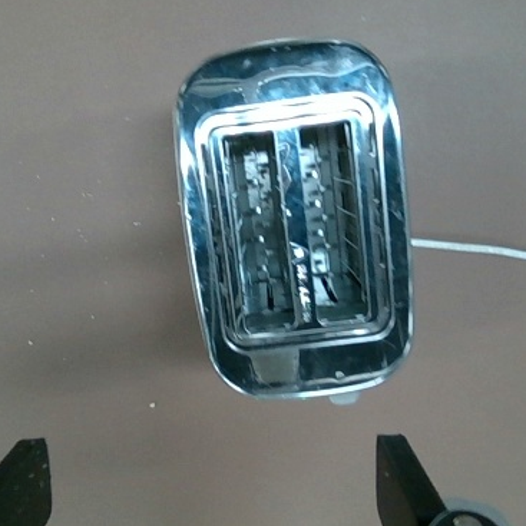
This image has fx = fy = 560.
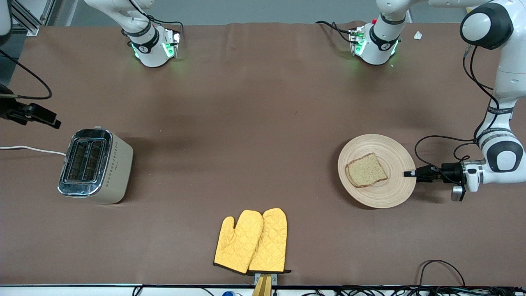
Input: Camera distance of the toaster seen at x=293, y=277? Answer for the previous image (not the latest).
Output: Roughly 15.3in.
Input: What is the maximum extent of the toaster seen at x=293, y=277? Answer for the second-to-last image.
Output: Roughly 9.7in.
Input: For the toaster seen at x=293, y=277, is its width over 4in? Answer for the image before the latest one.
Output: Yes.
